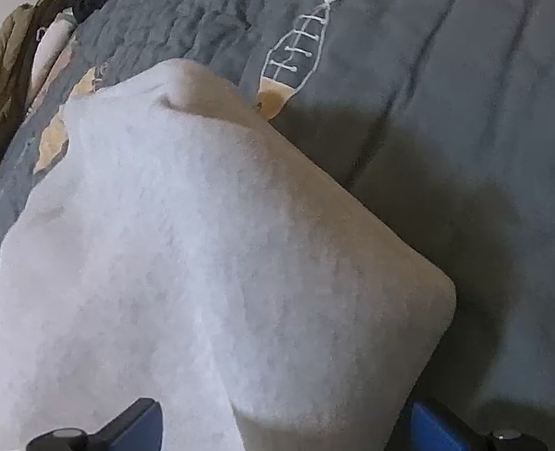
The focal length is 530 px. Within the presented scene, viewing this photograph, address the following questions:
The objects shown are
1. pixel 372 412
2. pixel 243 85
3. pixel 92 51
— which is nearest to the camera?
pixel 372 412

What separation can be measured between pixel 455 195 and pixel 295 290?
0.087 m

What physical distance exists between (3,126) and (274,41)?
1.186m

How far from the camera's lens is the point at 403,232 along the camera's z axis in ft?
0.695

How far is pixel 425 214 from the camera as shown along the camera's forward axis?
0.679ft

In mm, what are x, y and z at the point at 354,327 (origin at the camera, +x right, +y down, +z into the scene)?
(21, 28, 145)

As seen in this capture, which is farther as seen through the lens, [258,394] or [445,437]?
[258,394]

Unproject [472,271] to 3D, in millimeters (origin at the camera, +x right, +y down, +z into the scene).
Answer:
(70, 16, 182)

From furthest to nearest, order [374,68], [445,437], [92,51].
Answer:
[92,51] > [374,68] > [445,437]

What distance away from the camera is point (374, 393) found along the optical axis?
142mm

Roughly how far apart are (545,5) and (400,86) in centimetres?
8.2

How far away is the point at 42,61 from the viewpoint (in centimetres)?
131.9

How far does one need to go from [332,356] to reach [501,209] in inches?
3.48

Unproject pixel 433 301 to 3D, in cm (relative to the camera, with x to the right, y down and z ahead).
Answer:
(4.6, 2.2, 15.0)

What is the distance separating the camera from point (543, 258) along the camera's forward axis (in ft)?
0.541

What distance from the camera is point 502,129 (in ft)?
0.641

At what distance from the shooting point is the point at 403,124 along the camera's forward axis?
0.236 m

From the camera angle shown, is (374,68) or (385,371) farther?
(374,68)

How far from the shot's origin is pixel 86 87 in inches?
33.47

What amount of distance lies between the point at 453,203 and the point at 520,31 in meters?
0.088

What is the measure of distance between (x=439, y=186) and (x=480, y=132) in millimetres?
28

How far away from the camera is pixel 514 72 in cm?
20.1
